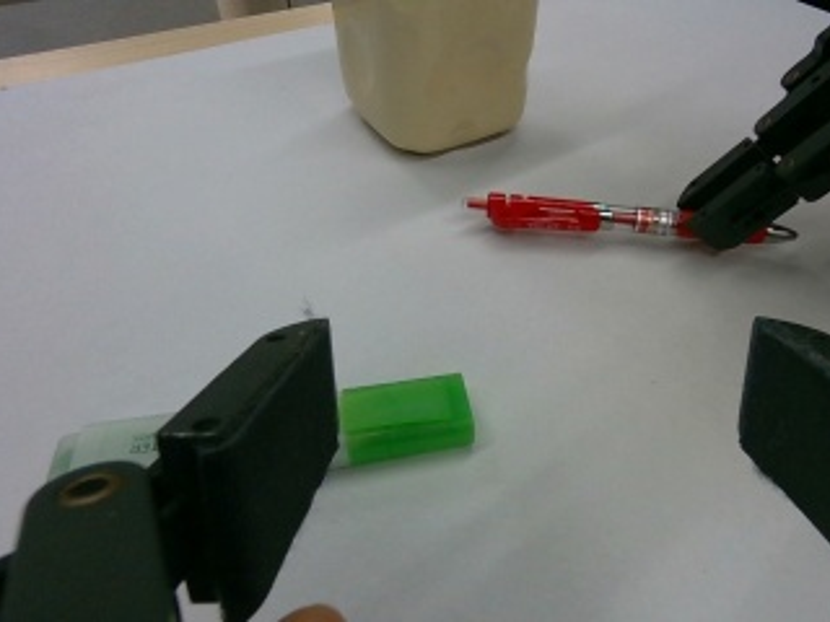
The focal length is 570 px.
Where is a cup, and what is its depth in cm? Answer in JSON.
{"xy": [434, 66], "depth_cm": 25.3}
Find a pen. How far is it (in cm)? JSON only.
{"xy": [556, 211], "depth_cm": 25.5}
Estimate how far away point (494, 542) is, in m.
0.163
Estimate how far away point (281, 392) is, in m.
0.076
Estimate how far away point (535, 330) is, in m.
0.221
